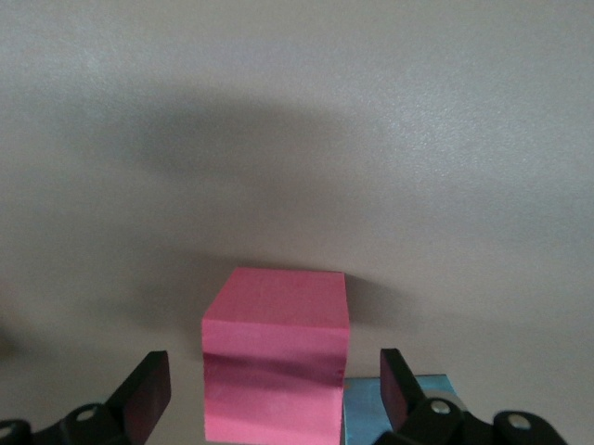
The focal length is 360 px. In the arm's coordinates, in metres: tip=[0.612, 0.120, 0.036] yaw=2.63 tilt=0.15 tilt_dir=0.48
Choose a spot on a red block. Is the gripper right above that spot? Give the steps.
Red block: at (276, 357)
Spot straight below the gripper: (275, 354)
Gap right in the picture ≈ 0.004 m
Gap up in the picture ≈ 0.010 m
Picture right, in the arm's axes = (cos(yaw), sin(yaw)) = (cos(2.63), sin(2.63)) = (-0.872, 0.490)
Picture up, in the arm's axes = (-sin(yaw), cos(yaw)) = (-0.490, -0.872)
Move = gap right * picture right + gap up * picture up = 0.004 * (-0.872, 0.490) + 0.010 * (-0.490, -0.872) = (-0.008, -0.007) m
Target = tip + move = (0.612, 0.120) + (-0.008, -0.007) = (0.604, 0.113) m
Length of the move = sqrt((-0.008)^2 + (-0.007)^2) = 0.011 m
Lined up (within 0.02 m)? 0.011 < 0.02, so yes
